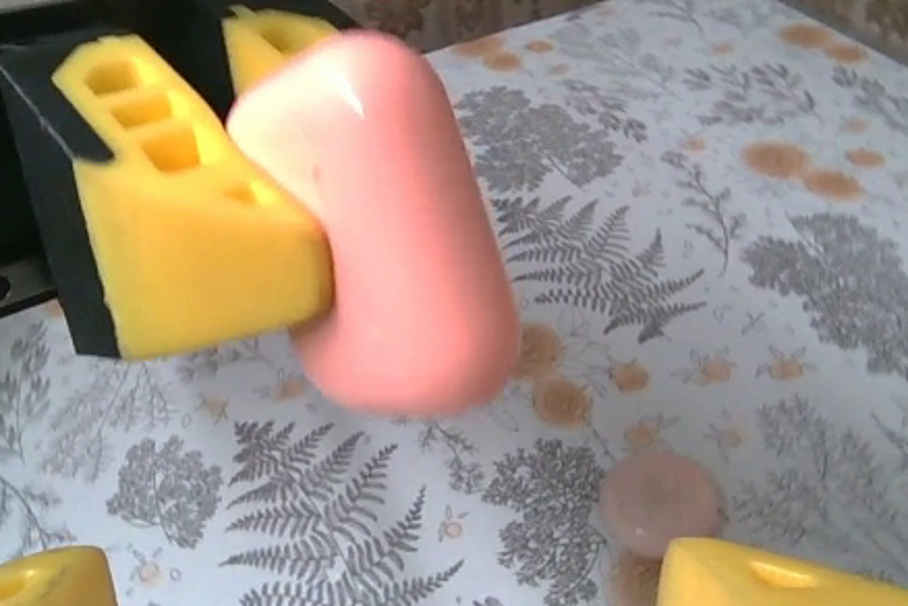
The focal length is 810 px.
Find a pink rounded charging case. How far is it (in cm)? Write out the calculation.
Pixel: (355, 127)
Endpoints: (314, 47), (435, 413)
Span in pixels = sqrt((435 - 314)^2 + (413 - 47)^2) = 385 px
Actual span ≈ 5.6 cm
Depth = focal length * actual span / span in pixels = 810 * 5.6 / 385 = 11.8 cm
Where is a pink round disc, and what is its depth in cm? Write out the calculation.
Pixel: (658, 497)
Endpoints: (606, 521), (715, 479)
Span in pixels = sqrt((715 - 606)^2 + (521 - 479)^2) = 117 px
Actual span ≈ 5.2 cm
Depth = focal length * actual span / span in pixels = 810 * 5.2 / 117 = 36.0 cm
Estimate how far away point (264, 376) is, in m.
0.46
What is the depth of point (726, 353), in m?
0.42
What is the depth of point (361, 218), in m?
0.11
